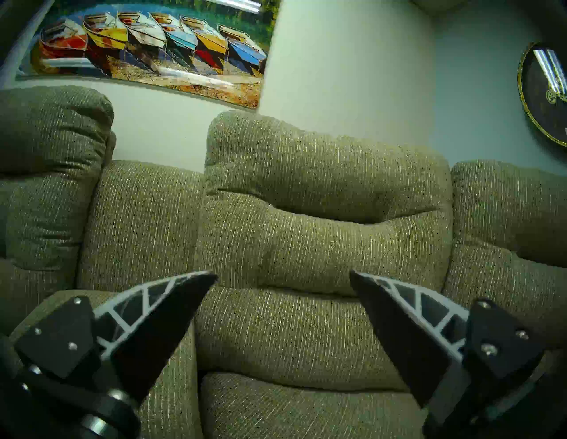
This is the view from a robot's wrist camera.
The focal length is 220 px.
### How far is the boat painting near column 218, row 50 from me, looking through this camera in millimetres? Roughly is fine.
Estimated at 826mm.

